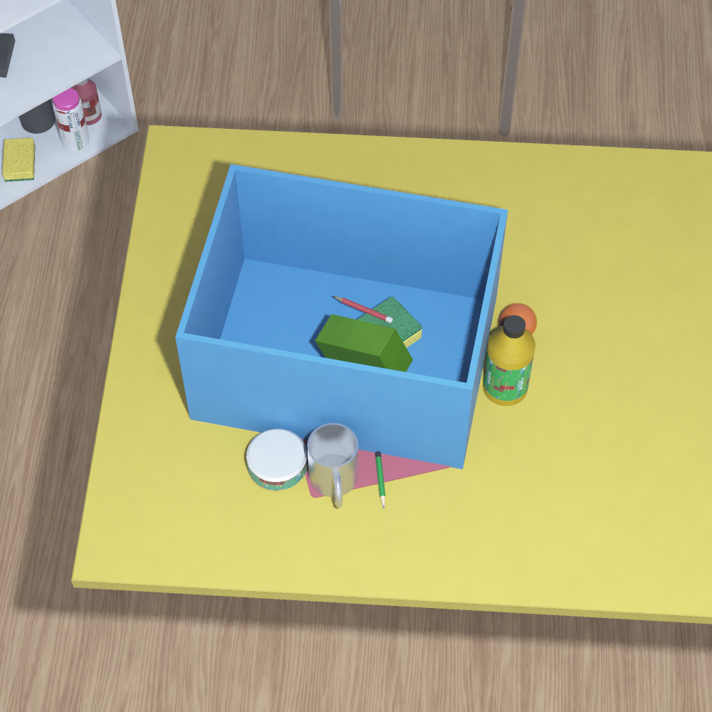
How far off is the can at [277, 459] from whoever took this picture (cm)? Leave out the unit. 223
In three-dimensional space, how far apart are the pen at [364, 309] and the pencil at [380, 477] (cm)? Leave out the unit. 27
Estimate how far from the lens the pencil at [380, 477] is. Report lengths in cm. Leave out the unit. 225
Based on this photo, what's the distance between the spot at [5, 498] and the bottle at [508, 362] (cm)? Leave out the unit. 130
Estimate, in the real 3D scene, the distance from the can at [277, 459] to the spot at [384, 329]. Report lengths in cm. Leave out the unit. 24
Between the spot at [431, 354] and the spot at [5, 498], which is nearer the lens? spot at [431, 354]
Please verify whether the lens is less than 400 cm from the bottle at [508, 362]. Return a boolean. true
